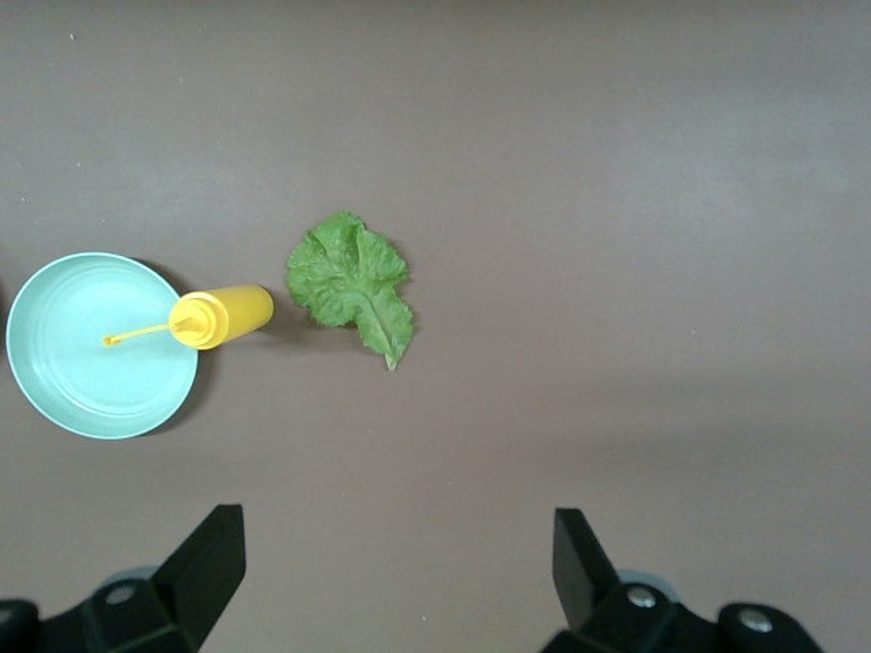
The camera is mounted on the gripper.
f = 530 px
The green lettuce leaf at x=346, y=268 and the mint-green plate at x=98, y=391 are 30.5cm apart.
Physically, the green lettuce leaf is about 14.4cm in length.
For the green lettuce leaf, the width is 10.2cm.
